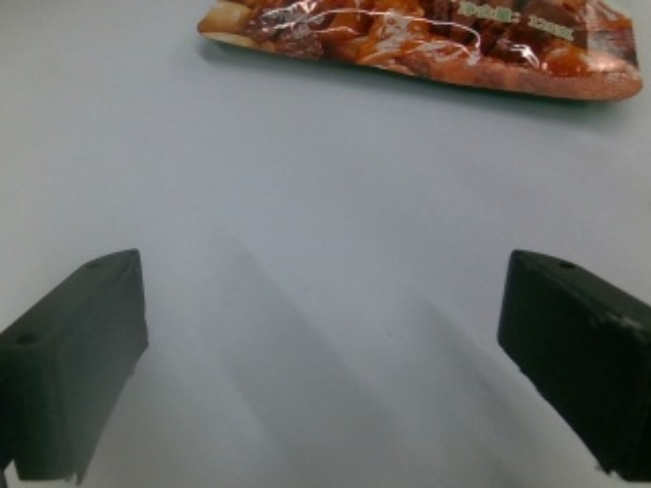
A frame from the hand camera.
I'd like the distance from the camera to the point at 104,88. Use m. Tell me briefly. I'd estimate 0.168 metres.
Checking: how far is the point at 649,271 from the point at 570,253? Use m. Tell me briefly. 0.020 metres
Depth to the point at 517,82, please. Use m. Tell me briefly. Around 0.156 metres.
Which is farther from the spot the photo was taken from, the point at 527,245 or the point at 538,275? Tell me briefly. That's the point at 527,245.
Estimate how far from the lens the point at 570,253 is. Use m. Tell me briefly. It's roughly 0.131 metres from the lens.
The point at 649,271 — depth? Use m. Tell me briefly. Somewhere near 0.128 metres.
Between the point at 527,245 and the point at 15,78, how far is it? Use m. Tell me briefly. Around 0.204 metres.
